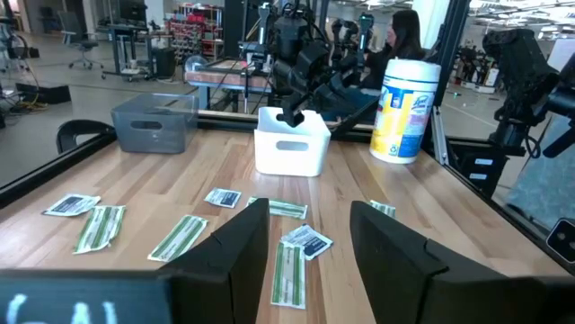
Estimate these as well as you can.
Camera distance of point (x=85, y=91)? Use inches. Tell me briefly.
The estimated depth of point (x=85, y=91) from the camera is 153.6 in.
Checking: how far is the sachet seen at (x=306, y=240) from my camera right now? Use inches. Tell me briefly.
Measured from the camera, the sachet seen at (x=306, y=240) is 14.7 in away.
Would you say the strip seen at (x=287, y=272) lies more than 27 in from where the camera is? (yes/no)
no
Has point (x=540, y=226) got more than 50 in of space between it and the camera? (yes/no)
yes
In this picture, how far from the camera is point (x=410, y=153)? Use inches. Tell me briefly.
From the lens, point (x=410, y=153) is about 25.1 in away.
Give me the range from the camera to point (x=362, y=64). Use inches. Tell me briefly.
The camera is separated from point (x=362, y=64) by 23.0 in.
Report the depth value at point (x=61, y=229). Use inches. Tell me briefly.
The camera sees point (x=61, y=229) at a depth of 13.9 in.
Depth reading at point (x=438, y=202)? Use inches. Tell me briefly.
The estimated depth of point (x=438, y=202) from the camera is 19.8 in.
